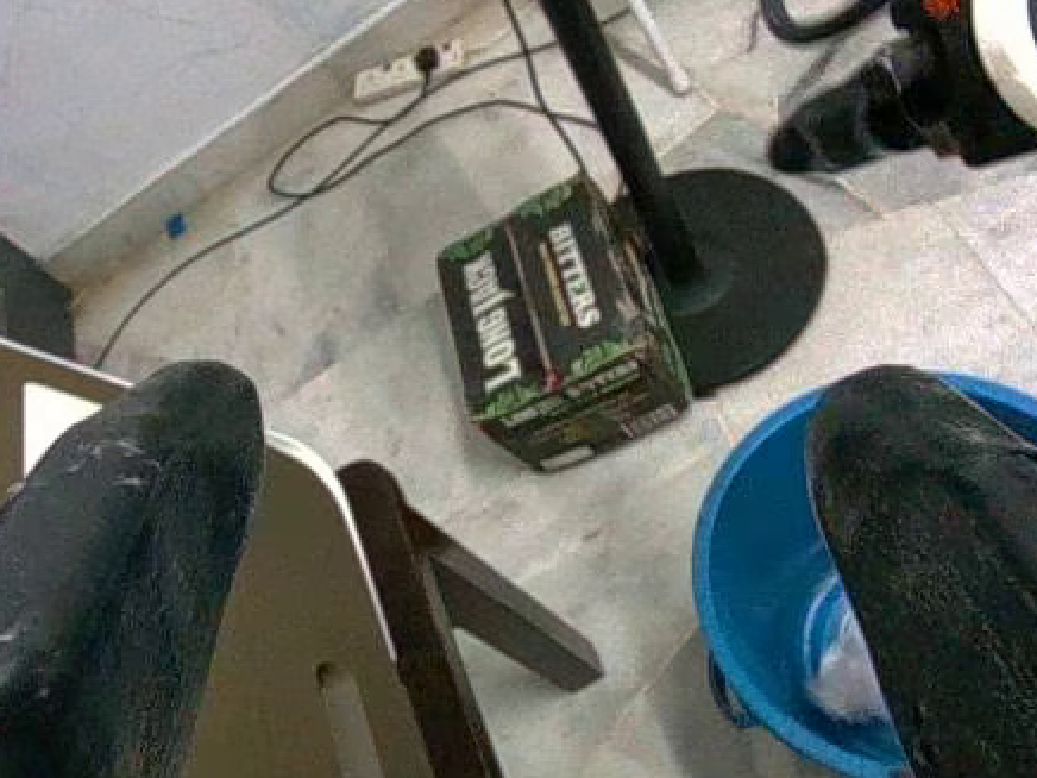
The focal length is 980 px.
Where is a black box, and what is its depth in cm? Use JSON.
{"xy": [572, 369], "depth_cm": 88.8}
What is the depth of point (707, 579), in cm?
64.8
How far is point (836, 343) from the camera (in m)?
0.945
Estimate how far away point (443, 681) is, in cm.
49.5
